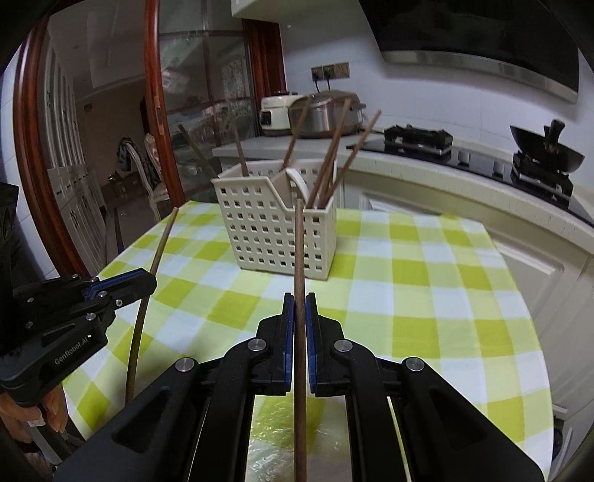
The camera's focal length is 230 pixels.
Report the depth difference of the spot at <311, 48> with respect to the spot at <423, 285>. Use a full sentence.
The range offset of the spot at <311, 48> beyond the spot at <423, 285> is 696 millimeters.
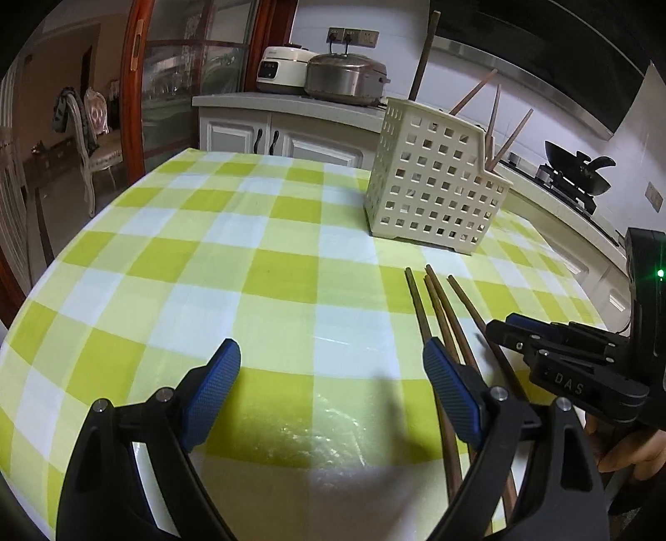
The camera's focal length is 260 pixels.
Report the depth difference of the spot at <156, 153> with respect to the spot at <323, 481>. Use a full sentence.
The range offset of the spot at <156, 153> beyond the spot at <323, 481> is 737 millimeters.
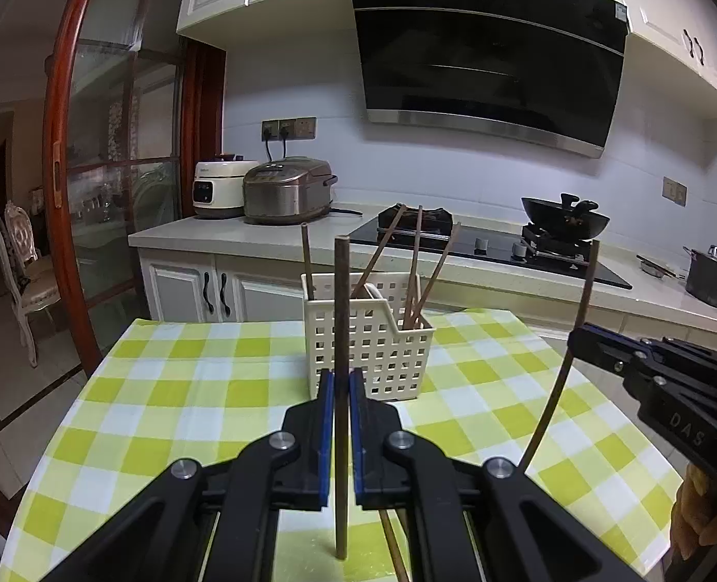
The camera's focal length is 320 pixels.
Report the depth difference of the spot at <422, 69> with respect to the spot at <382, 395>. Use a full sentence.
The range offset of the spot at <422, 69> beyond the spot at <382, 395> is 467 millimeters.
